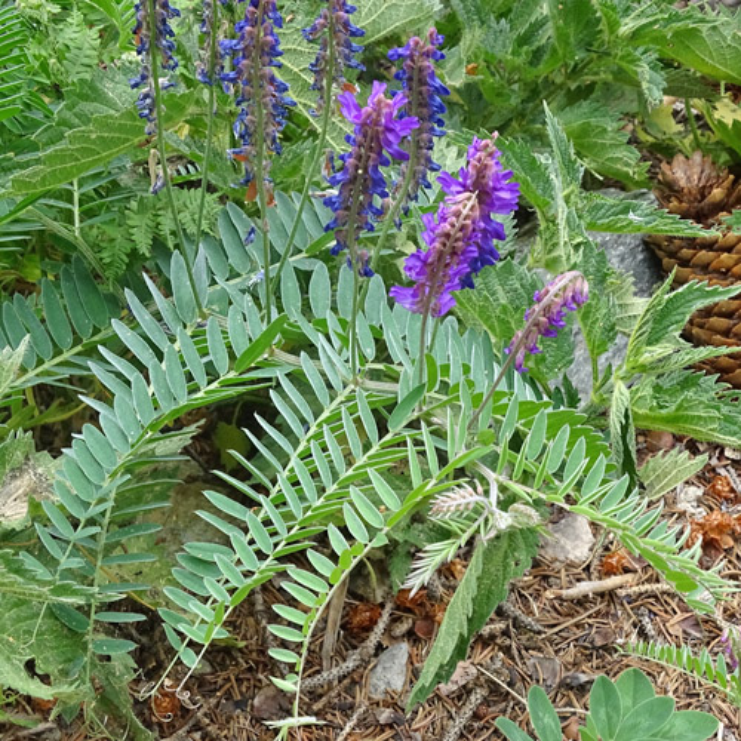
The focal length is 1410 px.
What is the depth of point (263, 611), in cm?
70.3
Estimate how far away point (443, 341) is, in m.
0.65
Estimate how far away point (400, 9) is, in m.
0.79
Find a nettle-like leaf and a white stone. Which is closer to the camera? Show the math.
Nettle-like leaf: at (474, 603), depth ~ 61.4 cm
White stone: at (568, 540), depth ~ 75.6 cm
Compare the depths: 61.4 < 75.6
Closer: nettle-like leaf
